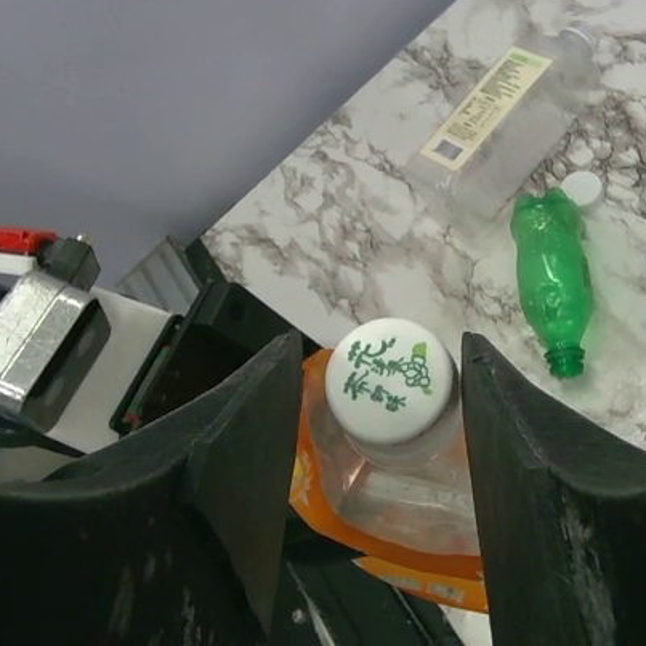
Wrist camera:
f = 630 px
[request] Would the centre of the photo get closer to the slim green bottle seen at column 557, row 302 if the slim green bottle seen at column 557, row 302 were nudged slightly leftward?
[reply] Yes
[request] Assuming identical actual sizes, which would cover more pixels: the white cap seen at column 390, row 380 or the slim green bottle seen at column 557, row 302?
[reply] The white cap
[request] A person stands in front of the camera, facing it. Which of their hands, left or right, is nearer to the slim green bottle seen at column 557, row 302?
[reply] Left
